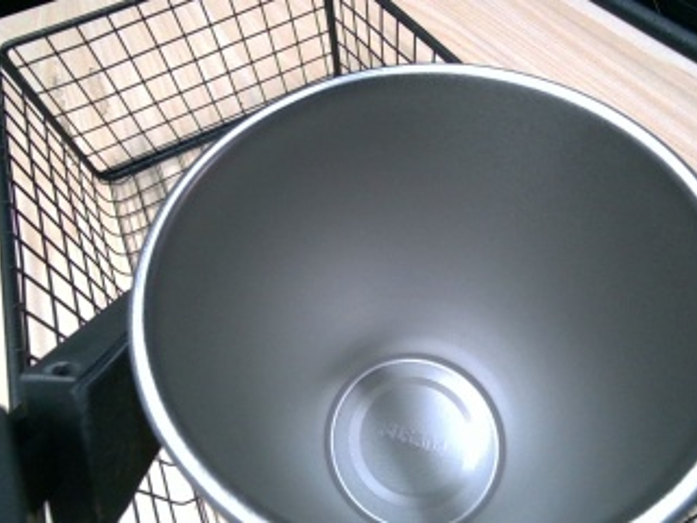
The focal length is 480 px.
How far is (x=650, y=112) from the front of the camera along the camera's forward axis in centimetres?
23.9

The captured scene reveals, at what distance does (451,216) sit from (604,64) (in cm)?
23.0

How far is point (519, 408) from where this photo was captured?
0.339 feet

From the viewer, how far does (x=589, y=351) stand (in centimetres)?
8.5

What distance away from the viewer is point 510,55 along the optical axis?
276 millimetres

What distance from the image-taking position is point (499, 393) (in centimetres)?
10.8

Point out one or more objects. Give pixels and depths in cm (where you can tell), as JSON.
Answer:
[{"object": "yellow cup", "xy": [443, 317], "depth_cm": 11.2}, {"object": "wire basket", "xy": [59, 140]}]

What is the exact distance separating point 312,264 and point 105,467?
2.01 inches

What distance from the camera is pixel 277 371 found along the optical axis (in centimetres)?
9.9

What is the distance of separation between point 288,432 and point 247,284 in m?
0.035

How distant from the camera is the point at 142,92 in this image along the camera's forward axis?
29.4cm

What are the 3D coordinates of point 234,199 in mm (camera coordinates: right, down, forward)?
(-19, -11, 80)

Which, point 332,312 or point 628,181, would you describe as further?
point 332,312

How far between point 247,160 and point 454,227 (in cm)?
4.4

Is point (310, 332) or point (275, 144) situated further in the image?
point (310, 332)

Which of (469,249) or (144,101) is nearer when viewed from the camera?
(469,249)

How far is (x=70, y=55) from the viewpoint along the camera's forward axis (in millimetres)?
328

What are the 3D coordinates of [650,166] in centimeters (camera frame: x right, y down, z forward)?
(4.4, -1.4, 6.8)
